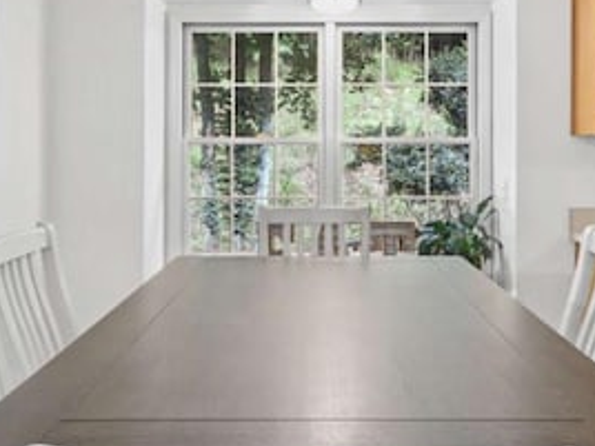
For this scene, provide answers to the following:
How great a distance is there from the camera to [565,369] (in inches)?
54.9

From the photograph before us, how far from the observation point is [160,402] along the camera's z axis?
4.03 ft

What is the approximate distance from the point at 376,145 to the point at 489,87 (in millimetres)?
665

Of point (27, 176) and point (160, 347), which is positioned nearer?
point (160, 347)

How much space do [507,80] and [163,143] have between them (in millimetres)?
1749

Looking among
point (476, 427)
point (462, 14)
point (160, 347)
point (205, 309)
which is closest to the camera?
point (476, 427)

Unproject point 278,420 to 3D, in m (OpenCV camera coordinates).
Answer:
(-0.02, 0.27, 1.14)

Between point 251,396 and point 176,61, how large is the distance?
318 centimetres

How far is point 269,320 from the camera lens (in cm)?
180

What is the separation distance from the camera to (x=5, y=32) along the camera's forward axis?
3171mm

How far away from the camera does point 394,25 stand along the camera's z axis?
13.7 ft

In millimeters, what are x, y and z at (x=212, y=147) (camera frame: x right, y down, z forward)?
(-451, -407, 4247)

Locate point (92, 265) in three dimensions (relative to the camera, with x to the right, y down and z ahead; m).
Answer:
(-0.94, 0.19, 3.73)

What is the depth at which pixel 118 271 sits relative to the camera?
3.73 m

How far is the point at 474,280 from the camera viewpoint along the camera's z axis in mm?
2312

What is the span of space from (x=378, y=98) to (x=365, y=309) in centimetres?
246

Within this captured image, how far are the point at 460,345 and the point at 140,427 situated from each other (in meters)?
0.70

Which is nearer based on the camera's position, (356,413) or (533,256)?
(356,413)

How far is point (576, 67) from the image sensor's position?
3.46 meters

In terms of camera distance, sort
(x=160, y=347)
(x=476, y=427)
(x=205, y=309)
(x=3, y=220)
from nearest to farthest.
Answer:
(x=476, y=427)
(x=160, y=347)
(x=205, y=309)
(x=3, y=220)

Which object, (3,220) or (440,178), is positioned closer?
(3,220)

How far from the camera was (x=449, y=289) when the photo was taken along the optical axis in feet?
7.13

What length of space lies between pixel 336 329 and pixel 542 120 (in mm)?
2186
